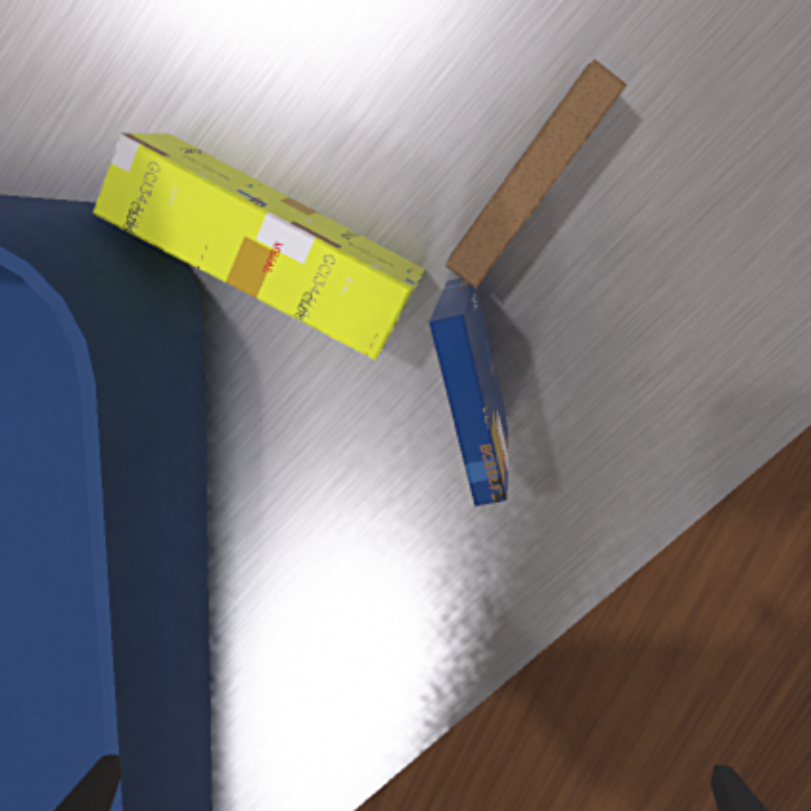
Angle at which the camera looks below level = 72 degrees
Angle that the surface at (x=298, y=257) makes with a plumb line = 90 degrees
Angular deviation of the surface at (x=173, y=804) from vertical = 0 degrees
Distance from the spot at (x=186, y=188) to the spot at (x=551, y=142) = 9.8 centimeters
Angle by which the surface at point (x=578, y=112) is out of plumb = 90 degrees
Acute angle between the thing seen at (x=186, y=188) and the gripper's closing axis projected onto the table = 26 degrees
